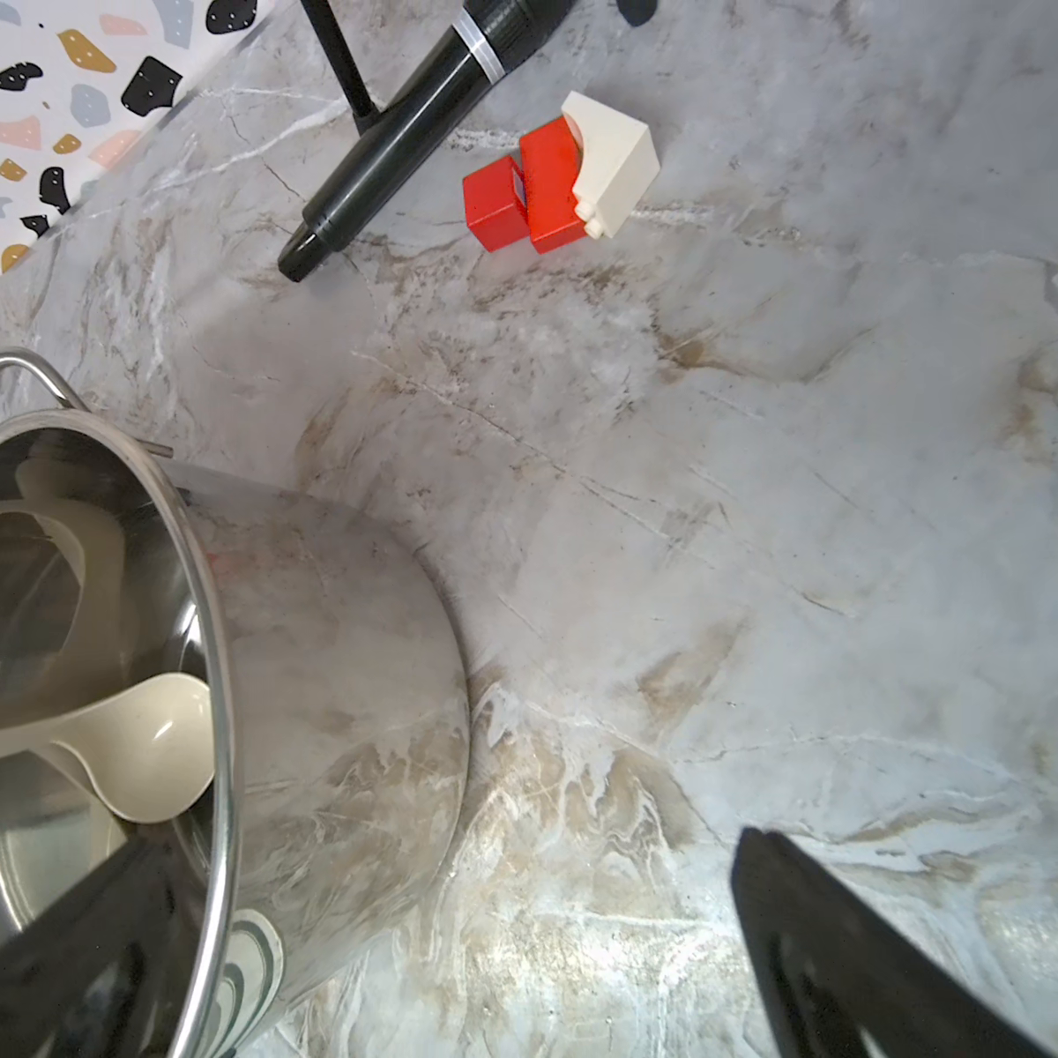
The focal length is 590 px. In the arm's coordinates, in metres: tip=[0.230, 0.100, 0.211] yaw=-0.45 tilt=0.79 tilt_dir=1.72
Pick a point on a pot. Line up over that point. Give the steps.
Pot: at (342, 659)
Going straight down, the gripper lands at: (682, 715)
Offset right in the picture: about -0.099 m
Offset up in the picture: about 0.025 m
Picture right, in the arm's axes = (cos(yaw), sin(yaw)) = (cos(-0.45), sin(-0.45)) = (0.900, -0.435)
Picture up, in the arm's axes = (-sin(yaw), cos(yaw)) = (0.435, 0.900)
Move = offset right * picture right + offset up * picture up = -0.099 * (0.900, -0.435) + 0.025 * (0.435, 0.900) = (-0.078, 0.066) m
Goal = tip + move = (0.230, 0.100) + (-0.078, 0.066) = (0.152, 0.166) m
Length of the move = sqrt((-0.078)^2 + 0.066^2) = 0.102 m
Lined up to begin with (within 0.02 m)? 0.102 >= 0.02, so no
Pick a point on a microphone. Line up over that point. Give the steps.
Microphone: at (404, 138)
Going straight down, the gripper lands at: (682, 715)
Offset right in the picture: about -0.133 m
Offset up in the picture: about 0.300 m
Picture right, in the arm's axes = (cos(yaw), sin(yaw)) = (cos(-0.45), sin(-0.45)) = (0.900, -0.435)
Picture up, in the arm's axes = (-sin(yaw), cos(yaw)) = (0.435, 0.900)
Move = offset right * picture right + offset up * picture up = -0.133 * (0.900, -0.435) + 0.300 * (0.435, 0.900) = (0.011, 0.328) m
Goal = tip + move = (0.230, 0.100) + (0.011, 0.328) = (0.241, 0.428) m
Length of the move = sqrt(0.011^2 + 0.328^2) = 0.328 m
Lined up to begin with (within 0.02 m)? 0.328 >= 0.02, so no
